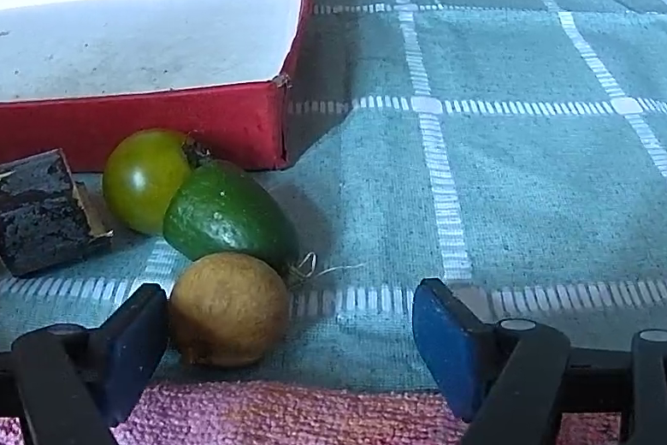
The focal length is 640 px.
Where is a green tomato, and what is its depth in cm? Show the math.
Position in the image: (148, 178)
Endpoints: (118, 218), (177, 131)
Size in pixels = sqrt((177 - 118)^2 + (218 - 131)^2) = 105 px
Real size: about 3.2 cm
Distance = focal length * real size / size in pixels = 640 * 3.2 / 105 = 19.5 cm
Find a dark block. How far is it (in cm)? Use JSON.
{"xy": [37, 213], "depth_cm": 17.3}
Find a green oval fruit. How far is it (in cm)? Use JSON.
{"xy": [229, 217], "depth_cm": 17.2}
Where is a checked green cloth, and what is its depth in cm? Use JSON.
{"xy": [553, 122], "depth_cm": 24.5}
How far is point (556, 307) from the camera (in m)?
0.17
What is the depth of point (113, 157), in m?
0.19
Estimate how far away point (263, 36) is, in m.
0.32
